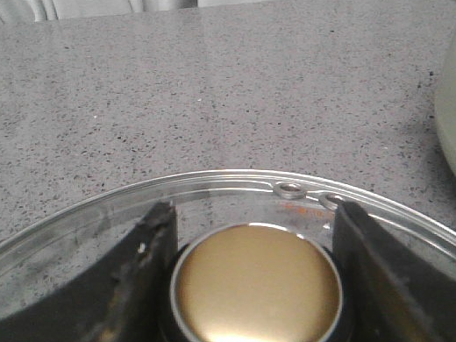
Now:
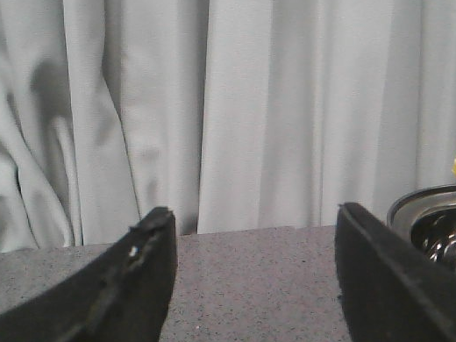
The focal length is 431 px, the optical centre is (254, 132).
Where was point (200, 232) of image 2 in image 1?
[201, 5]
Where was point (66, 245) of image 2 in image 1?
[36, 19]
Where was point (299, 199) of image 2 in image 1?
out of view
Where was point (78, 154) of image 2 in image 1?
out of view
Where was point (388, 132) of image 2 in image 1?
out of view
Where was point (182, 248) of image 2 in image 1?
[180, 21]
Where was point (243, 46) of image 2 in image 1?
out of view
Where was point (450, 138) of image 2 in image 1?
out of view
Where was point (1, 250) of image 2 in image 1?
out of view
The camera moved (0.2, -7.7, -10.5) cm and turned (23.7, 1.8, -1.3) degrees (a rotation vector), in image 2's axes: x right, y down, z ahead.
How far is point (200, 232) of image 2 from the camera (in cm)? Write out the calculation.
In image 1: (201, 5)
Lens distortion: small
With the camera's turn undone = (201, 5) rotated by (-23.7, -1.8, 1.3) degrees = (190, 186)
Parallax in y = 186 - 232 = -46 px
Pixels from centre = 186 - 132 = 54 px
Depth = (focal length * move down - pixels from centre * move ahead) / parallax = (431 * (-7.7) - 54 * (-10.5)) / (-46) = (-3318.7 - (-567)) / (-46) = -2751.7 / (-46) = 59.8 cm
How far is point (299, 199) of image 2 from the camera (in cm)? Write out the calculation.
In image 1: out of view, so can't triangulate
Estimated depth: about 63.3 cm
